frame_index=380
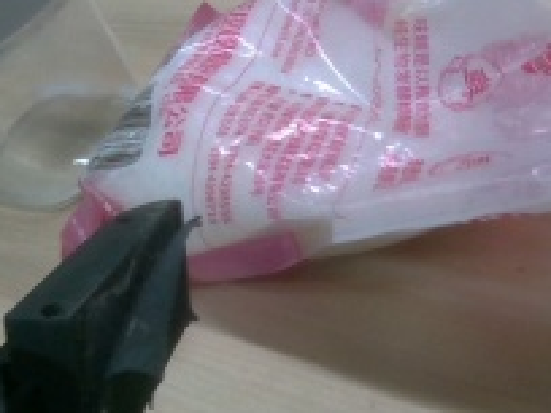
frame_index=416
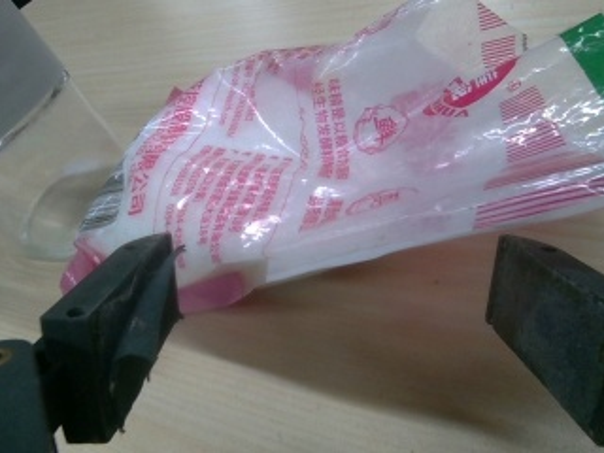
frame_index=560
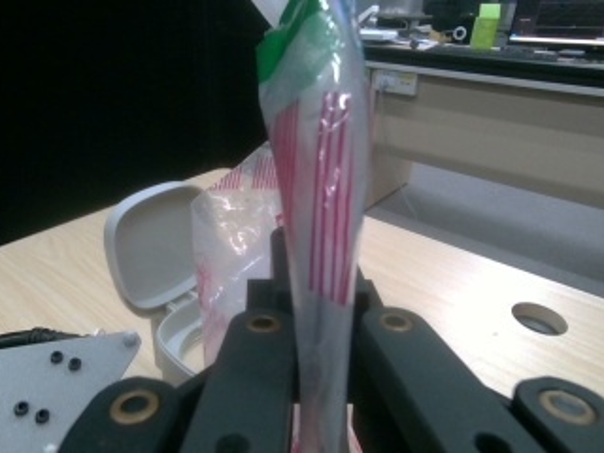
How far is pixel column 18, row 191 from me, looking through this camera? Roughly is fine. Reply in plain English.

Pixel column 18, row 191 sits 83 cm from the camera.

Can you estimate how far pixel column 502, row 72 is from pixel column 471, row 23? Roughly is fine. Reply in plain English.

The actual distance between pixel column 471, row 23 and pixel column 502, row 72 is close to 67 cm.

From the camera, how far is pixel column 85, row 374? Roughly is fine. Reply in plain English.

The estimated depth of pixel column 85, row 374 from the camera is 15 cm.

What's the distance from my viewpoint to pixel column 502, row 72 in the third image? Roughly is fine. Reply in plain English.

Pixel column 502, row 72 in the third image has a depth from the camera of 121 cm.

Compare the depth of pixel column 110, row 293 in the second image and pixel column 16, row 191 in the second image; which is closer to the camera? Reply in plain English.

Checking pixel column 110, row 293 in the second image against pixel column 16, row 191 in the second image, the one with less depth is pixel column 110, row 293 in the second image.

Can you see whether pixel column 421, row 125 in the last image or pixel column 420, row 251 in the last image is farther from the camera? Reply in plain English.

Comparing pixel column 421, row 125 in the last image with pixel column 420, row 251 in the last image, the object at greater depth is pixel column 421, row 125 in the last image.

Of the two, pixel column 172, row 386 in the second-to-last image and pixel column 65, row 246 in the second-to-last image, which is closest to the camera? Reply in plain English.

Between pixel column 172, row 386 in the second-to-last image and pixel column 65, row 246 in the second-to-last image, the one that comes first in depth is pixel column 172, row 386 in the second-to-last image.

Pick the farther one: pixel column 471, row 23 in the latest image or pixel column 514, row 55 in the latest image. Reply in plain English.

Of the pair pixel column 471, row 23 in the latest image and pixel column 514, row 55 in the latest image, the one farther out is pixel column 471, row 23 in the latest image.

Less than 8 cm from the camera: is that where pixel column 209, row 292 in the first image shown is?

Nope

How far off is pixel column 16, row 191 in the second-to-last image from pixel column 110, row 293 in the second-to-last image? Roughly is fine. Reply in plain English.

Taking depth into account, pixel column 110, row 293 in the second-to-last image and pixel column 16, row 191 in the second-to-last image are 14 cm apart.

